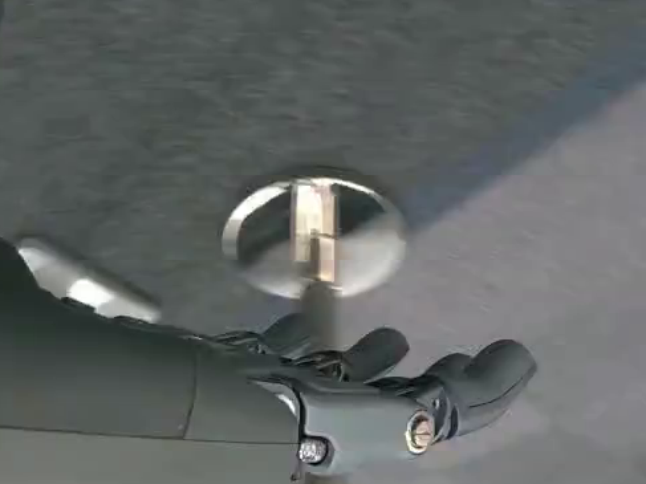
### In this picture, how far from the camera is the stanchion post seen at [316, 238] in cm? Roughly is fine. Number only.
107

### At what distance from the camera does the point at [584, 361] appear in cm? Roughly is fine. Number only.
154

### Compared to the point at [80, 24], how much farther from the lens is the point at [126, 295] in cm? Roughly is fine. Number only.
43

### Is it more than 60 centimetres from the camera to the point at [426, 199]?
yes

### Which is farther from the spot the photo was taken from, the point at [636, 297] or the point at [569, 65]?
point at [636, 297]

